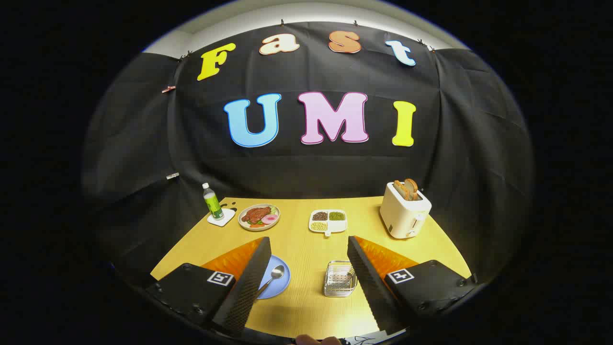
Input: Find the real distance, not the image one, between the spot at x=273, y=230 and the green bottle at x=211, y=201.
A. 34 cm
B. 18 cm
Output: A
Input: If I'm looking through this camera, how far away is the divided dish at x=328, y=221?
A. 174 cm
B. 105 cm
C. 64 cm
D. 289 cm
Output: C
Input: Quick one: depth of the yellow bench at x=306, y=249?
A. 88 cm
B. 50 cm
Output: B
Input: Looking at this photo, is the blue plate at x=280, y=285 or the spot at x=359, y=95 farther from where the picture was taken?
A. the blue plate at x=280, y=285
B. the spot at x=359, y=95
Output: B
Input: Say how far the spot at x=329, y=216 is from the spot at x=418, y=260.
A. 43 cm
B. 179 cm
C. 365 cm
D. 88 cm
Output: A
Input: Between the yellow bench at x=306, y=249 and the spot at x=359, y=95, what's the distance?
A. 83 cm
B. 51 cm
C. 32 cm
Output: A
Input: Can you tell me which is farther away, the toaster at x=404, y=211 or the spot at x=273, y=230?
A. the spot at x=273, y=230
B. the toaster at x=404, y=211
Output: A
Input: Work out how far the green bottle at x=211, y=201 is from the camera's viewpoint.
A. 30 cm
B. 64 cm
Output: B
